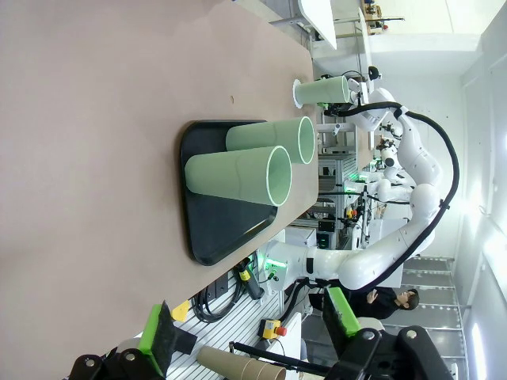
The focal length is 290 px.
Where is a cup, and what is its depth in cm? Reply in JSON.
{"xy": [293, 134], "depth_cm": 47.1}
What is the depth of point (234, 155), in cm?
41.6
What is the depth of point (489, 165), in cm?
320.2
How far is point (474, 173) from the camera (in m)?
3.759
